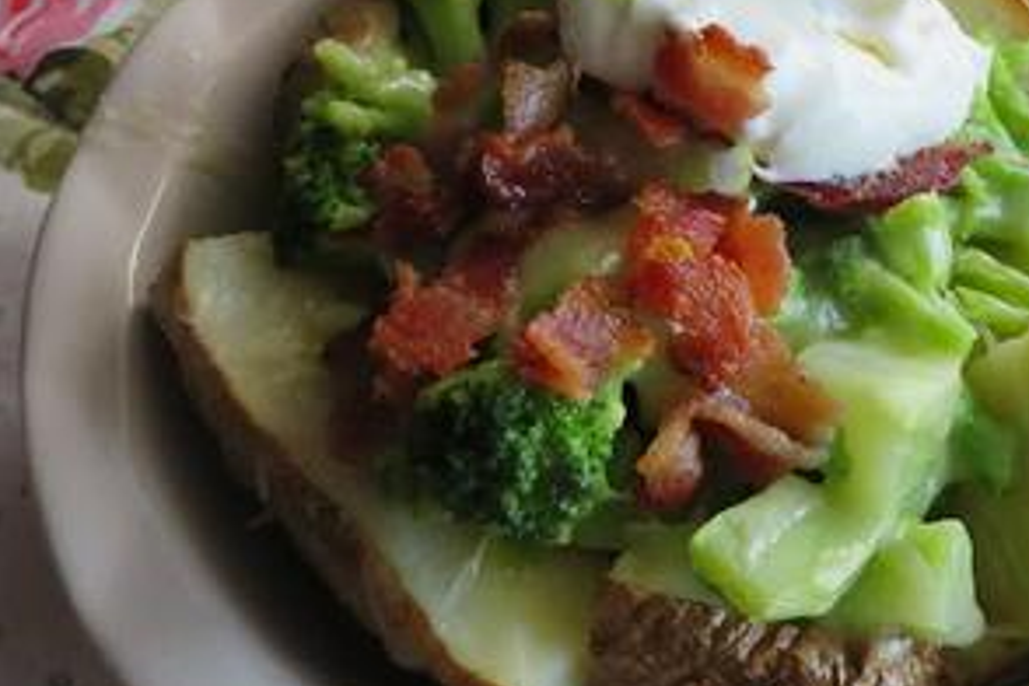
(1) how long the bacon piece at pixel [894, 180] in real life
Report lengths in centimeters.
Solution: 2.6 centimetres
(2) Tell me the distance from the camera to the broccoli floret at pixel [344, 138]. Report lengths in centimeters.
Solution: 34.9 centimetres
